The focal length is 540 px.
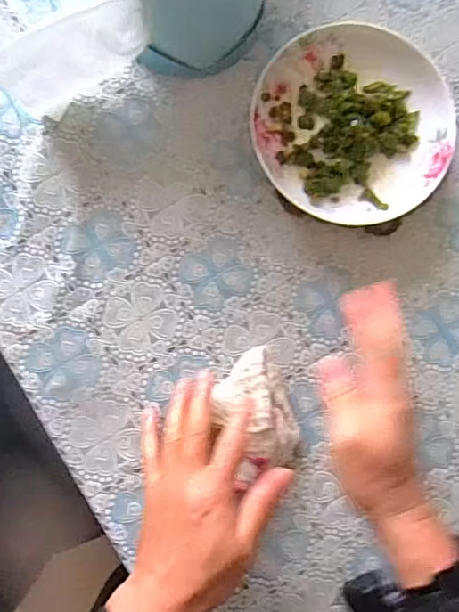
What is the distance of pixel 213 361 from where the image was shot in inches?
19.07

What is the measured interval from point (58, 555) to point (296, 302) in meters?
0.54

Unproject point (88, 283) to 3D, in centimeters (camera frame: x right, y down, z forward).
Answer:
(-12.6, -2.0, 47.6)

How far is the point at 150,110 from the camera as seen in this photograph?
0.49m

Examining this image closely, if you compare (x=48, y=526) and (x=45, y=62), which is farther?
(x=48, y=526)

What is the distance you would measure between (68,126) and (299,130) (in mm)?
209

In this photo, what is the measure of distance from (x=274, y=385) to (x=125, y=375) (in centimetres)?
13.1

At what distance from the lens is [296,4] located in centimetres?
51.3

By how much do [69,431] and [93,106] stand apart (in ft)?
0.96

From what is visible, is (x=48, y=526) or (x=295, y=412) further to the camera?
(x=48, y=526)

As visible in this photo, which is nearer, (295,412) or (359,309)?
(359,309)

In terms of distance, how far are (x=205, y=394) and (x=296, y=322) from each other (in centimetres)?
11.4

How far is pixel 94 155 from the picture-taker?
1.585ft

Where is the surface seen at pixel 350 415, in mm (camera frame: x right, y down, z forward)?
(82, 75, 375)

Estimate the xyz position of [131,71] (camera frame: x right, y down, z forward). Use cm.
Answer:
(-9.0, -21.3, 48.8)

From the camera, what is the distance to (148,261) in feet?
1.59

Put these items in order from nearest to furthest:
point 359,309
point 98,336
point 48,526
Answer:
point 359,309, point 98,336, point 48,526

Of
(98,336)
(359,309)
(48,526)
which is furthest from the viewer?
(48,526)

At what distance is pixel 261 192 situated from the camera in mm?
498

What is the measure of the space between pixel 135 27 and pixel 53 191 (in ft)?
0.50

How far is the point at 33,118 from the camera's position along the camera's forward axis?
47.8 centimetres

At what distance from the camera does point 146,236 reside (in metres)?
0.48

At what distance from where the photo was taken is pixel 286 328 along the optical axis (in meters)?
0.49
